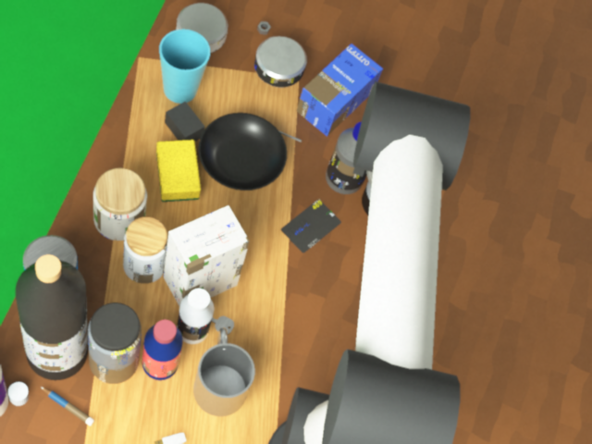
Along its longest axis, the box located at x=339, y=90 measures 14 cm.
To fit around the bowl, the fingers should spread 14 cm.
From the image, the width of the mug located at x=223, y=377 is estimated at 8 cm.
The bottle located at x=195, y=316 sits 159 cm from the camera.
